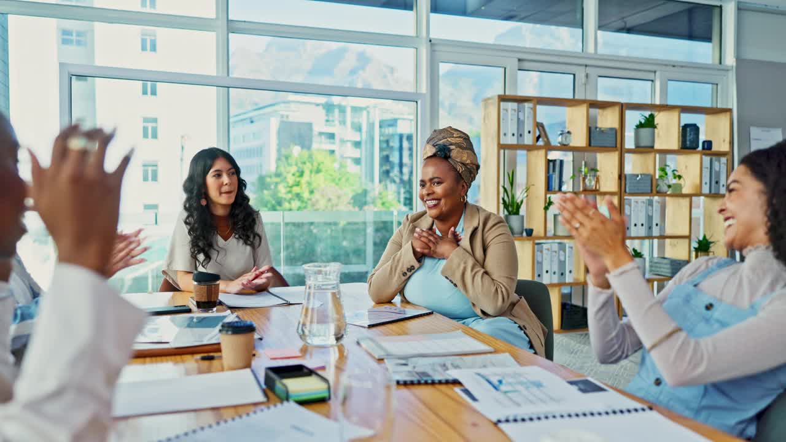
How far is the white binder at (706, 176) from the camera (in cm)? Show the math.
Edge pixels: (707, 156), (705, 193)
True size ≈ 35.1 cm
Size in pixels = √((707 − 705)² + (193 − 156)²) = 37 px
Focal length ≈ 590 px
Distance from the camera = focal length × true size ÷ size in pixels = 590 × 35.1 ÷ 37 = 559.7 cm
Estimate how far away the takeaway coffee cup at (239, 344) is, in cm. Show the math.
Edge pixels: (237, 319), (236, 369)
True size ≈ 11.3 cm
Size in pixels = √((237 − 236)² + (369 − 319)²) = 50 px
Distance from the camera = focal length × true size ÷ size in pixels = 590 × 11.3 ÷ 50 = 133.3 cm
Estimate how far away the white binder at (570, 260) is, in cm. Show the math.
Edge pixels: (569, 242), (569, 282)
True size ≈ 35.0 cm
Size in pixels = 282 − 242 = 40 px
Distance from the camera = focal length × true size ÷ size in pixels = 590 × 35.0 ÷ 40 = 516.2 cm
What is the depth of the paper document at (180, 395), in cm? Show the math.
Edge pixels: (113, 401), (261, 386)
True size ≈ 28.5 cm
Size in pixels = √((261 − 113)² + (401 − 386)²) = 149 px
Distance from the camera = focal length × true size ÷ size in pixels = 590 × 28.5 ÷ 149 = 112.9 cm
